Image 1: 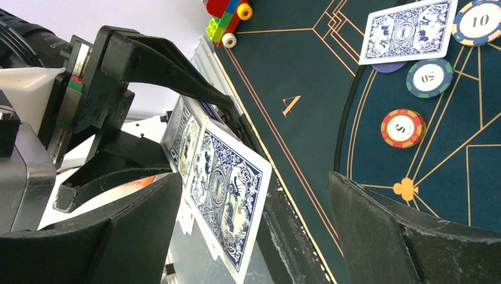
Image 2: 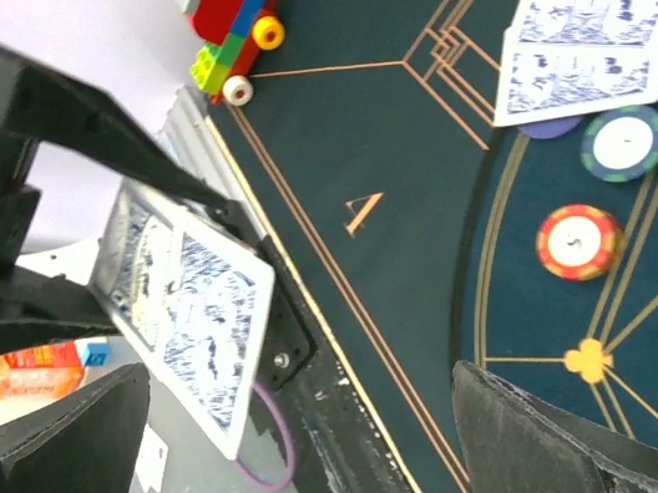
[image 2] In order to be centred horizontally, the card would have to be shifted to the left.
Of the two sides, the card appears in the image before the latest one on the right.
